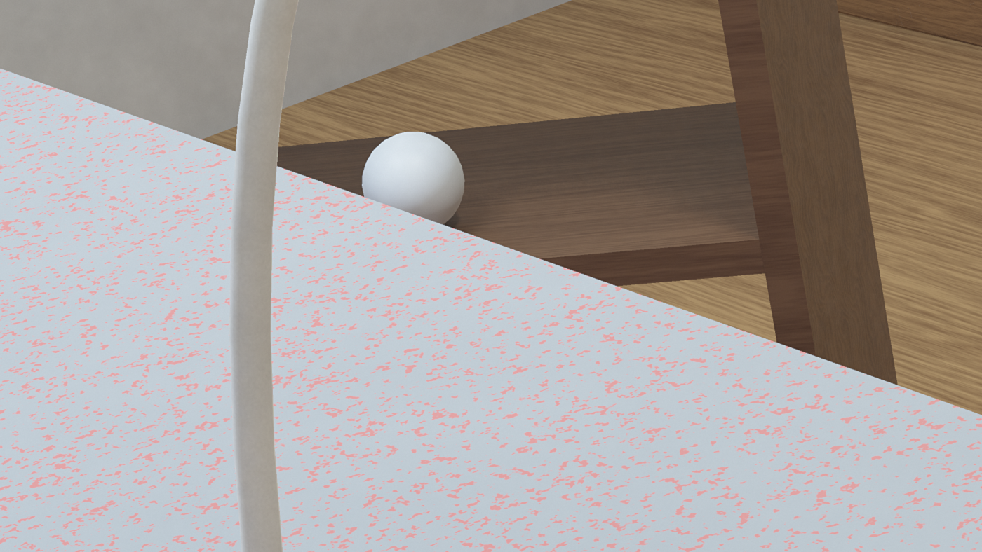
Comparing the spot at x=247, y=66 with the spot at x=974, y=126, the object at greater depth is the spot at x=974, y=126.
The Euclidean distance from the spot at x=253, y=468 to the spot at x=614, y=506 measures 0.30 meters.
Of the spot at x=614, y=506 and the spot at x=93, y=62, the shallower in depth is the spot at x=614, y=506.
The camera sees the spot at x=253, y=468 at a depth of 0.77 meters.
